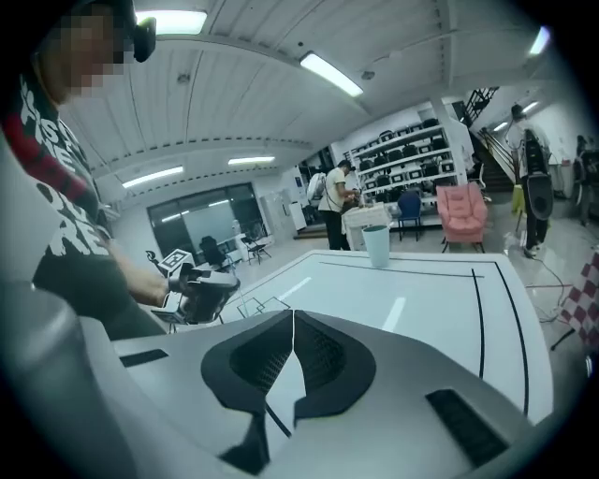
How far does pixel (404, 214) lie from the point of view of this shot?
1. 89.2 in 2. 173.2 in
1. 89.2 in
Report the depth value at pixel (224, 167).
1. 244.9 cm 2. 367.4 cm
2. 367.4 cm
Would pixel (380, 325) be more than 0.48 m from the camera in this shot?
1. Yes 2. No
2. No
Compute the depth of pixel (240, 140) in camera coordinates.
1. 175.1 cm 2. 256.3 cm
2. 256.3 cm
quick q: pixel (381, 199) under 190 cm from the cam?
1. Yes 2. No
2. No
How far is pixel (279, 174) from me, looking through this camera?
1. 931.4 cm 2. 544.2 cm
2. 544.2 cm
